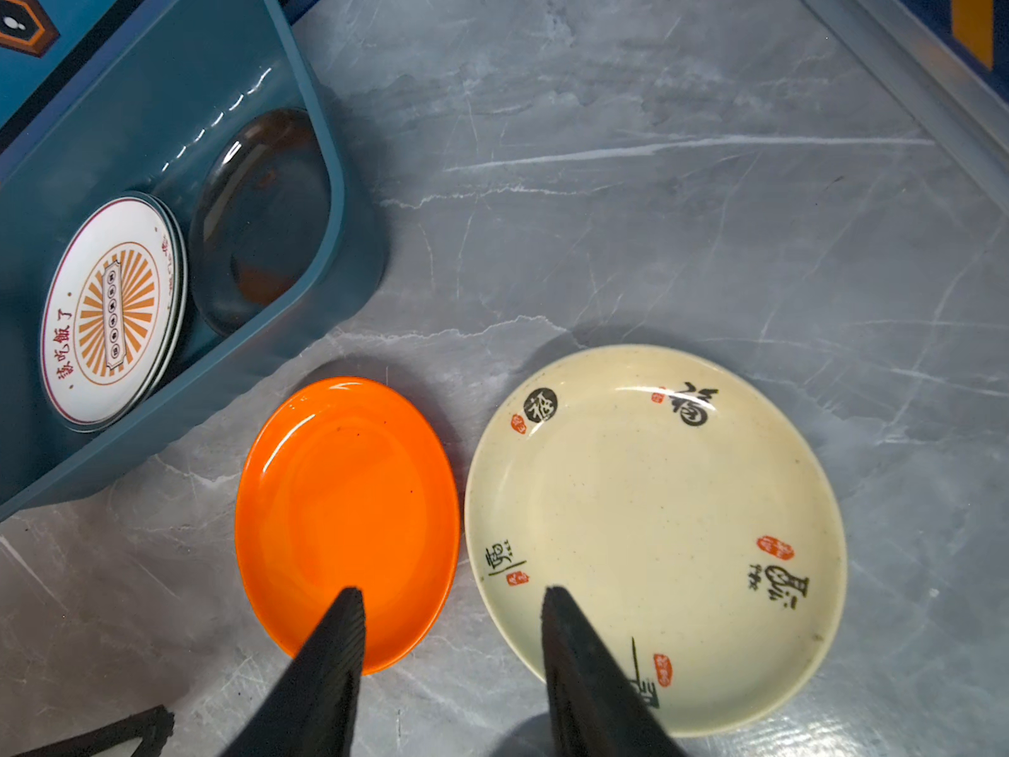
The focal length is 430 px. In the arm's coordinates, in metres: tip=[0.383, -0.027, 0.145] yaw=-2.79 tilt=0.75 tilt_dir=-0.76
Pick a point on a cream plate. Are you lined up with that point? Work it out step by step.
Cream plate: pixel (648, 492)
Spot straight below the gripper: (546, 523)
Offset right in the image ≈ 0.048 m
Offset up in the image ≈ 0.014 m
Image right, in the arm's axes = (cos(yaw), sin(yaw)) = (cos(-2.79), sin(-2.79)) = (-0.939, -0.344)
Image up, in the arm's axes = (-sin(yaw), cos(yaw)) = (0.344, -0.939)
Move = offset right × image right + offset up × image up = 0.048 × (-0.939, -0.344) + 0.014 × (0.344, -0.939) = (-0.040, -0.030) m
New position = tip + move = (0.383, -0.027) + (-0.040, -0.030) = (0.343, -0.057) m
Distance to move = √((-0.040)² + (-0.030)²) = 0.050 m
Lined up (within 0.02 m)? 0.050 ≥ 0.02, so no
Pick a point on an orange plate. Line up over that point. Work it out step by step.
Orange plate: pixel (345, 516)
Spot straight below the gripper: (546, 523)
Offset right in the image ≈ -0.121 m
Offset up in the image ≈ -0.002 m
Image right, in the arm's axes = (cos(yaw), sin(yaw)) = (cos(-2.79), sin(-2.79)) = (-0.939, -0.344)
Image up, in the arm's axes = (-sin(yaw), cos(yaw)) = (0.344, -0.939)
Move = offset right × image right + offset up × image up = -0.121 × (-0.939, -0.344) + (-0.002) × (0.344, -0.939) = (0.113, 0.044) m
New position = tip + move = (0.383, -0.027) + (0.113, 0.044) = (0.496, 0.017) m
Distance to move = √(0.113² + 0.044²) = 0.121 m
Lined up already (within 0.02 m)? 0.121 ≥ 0.02, so no
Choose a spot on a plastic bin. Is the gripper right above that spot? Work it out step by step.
Plastic bin: pixel (215, 67)
Spot straight below the gripper: (546, 523)
Offset right in the image ≈ -0.224 m
Offset up in the image ≈ 0.298 m
Image right, in the arm's axes = (cos(yaw), sin(yaw)) = (cos(-2.79), sin(-2.79)) = (-0.939, -0.344)
Image up, in the arm's axes = (-sin(yaw), cos(yaw)) = (0.344, -0.939)
Move = offset right × image right + offset up × image up = -0.224 × (-0.939, -0.344) + 0.298 × (0.344, -0.939) = (0.313, -0.203) m
New position = tip + move = (0.383, -0.027) + (0.313, -0.203) = (0.696, -0.230) m
Distance to move = √(0.313² + (-0.203)²) = 0.373 m
Lined up (within 0.02 m)? 0.373 ≥ 0.02, so no
